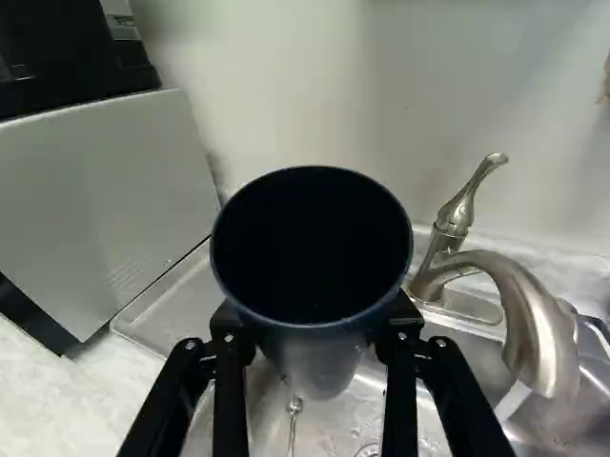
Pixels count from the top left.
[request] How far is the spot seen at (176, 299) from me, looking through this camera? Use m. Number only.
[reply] 0.435
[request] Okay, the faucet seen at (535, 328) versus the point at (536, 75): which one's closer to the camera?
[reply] faucet seen at (535, 328)
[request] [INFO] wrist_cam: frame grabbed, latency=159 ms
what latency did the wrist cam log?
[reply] The logged latency was 159 ms.
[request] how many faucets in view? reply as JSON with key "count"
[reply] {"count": 1}
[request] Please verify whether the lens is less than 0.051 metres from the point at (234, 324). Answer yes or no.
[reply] No
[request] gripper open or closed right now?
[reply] It's closed on an object, with the fingers held apart by it.
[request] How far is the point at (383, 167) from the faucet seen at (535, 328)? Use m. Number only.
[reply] 0.331
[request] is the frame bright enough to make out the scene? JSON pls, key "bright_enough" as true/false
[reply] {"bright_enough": true}
